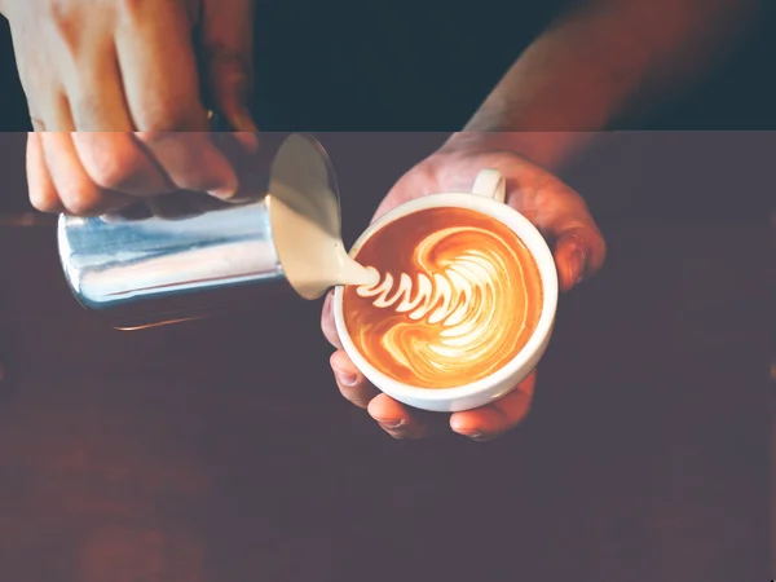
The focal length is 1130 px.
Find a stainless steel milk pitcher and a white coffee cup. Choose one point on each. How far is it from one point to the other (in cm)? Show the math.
Stainless steel milk pitcher: at (203, 247), depth ≈ 46.0 cm
White coffee cup: at (515, 366), depth ≈ 48.6 cm
Gap in the image plane ≈ 13.9 cm
Depth gap = 48.6 - 46.0 = 2.6 cm
Total distance = √(gap in the image plane² + depth gap²) = √(13.9² + 2.6²) = 14.1 cm
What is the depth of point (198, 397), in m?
0.627
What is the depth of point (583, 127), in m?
0.660
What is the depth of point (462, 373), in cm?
51.0
